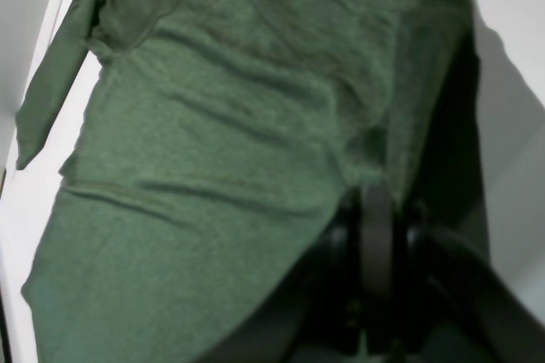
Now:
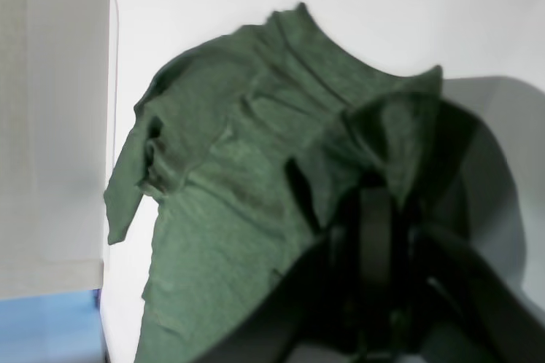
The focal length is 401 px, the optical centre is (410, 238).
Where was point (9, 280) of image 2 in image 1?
out of view
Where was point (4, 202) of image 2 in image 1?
out of view
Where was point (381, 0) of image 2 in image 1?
out of view
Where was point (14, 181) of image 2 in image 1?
out of view
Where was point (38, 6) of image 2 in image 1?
out of view
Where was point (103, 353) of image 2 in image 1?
out of view
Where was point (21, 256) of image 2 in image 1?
out of view
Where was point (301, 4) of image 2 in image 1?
out of view
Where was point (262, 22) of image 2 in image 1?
out of view
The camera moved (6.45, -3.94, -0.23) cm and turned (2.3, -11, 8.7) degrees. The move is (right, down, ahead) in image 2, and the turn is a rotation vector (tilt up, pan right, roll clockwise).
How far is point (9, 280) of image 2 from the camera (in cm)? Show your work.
Same point in image 1: out of view, so can't triangulate
Estimated depth ≈ 74.1 cm
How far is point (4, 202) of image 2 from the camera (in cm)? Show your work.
Same point in image 1: out of view, so can't triangulate
Estimated depth ≈ 66.4 cm
